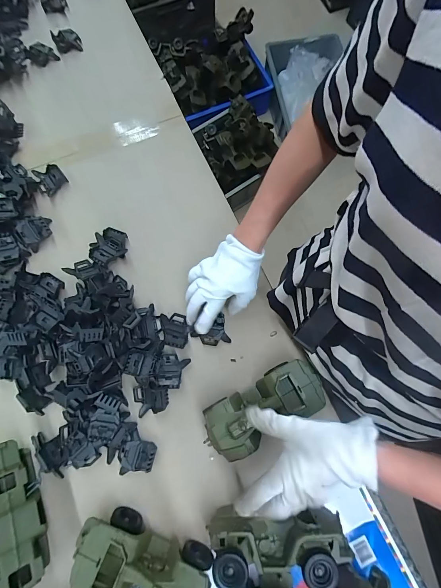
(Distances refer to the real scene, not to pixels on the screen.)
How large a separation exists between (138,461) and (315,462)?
0.274 metres

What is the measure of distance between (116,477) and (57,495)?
3.67 inches

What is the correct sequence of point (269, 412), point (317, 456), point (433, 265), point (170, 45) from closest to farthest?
point (433, 265) < point (317, 456) < point (269, 412) < point (170, 45)

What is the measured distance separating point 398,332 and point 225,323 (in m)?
0.304

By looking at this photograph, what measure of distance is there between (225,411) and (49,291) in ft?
1.185

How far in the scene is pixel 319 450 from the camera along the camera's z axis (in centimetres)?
31.1

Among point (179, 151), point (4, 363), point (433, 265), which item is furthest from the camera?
point (179, 151)

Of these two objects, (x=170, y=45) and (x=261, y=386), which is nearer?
(x=261, y=386)

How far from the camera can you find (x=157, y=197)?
1.950 ft

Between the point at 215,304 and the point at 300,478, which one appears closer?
the point at 300,478

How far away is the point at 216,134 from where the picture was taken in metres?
1.173

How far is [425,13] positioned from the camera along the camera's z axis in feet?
0.546

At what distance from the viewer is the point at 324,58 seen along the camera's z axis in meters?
1.350

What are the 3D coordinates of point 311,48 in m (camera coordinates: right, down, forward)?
(0.414, -1.114, 1.329)

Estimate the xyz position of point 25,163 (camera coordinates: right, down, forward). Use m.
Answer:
(-0.394, -0.264, 0.591)

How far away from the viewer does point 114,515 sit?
428 mm

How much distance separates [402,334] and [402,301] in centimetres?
3.6

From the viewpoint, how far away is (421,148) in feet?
0.549

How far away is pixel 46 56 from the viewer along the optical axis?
63.1cm

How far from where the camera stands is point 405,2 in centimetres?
18.5

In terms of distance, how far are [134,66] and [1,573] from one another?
34.67 inches

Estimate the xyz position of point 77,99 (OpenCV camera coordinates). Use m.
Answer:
(-0.325, -0.442, 0.664)

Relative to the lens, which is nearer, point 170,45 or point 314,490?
point 314,490
